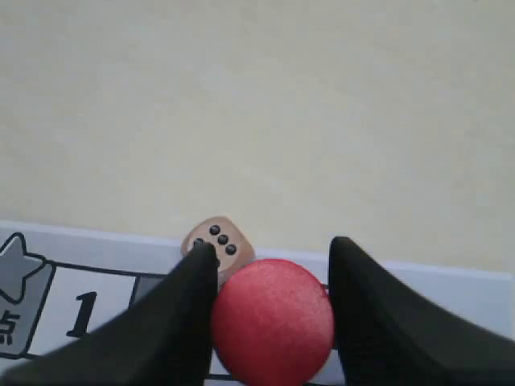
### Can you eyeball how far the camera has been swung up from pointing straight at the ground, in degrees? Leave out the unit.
23

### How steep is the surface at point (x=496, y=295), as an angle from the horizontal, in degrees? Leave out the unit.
0

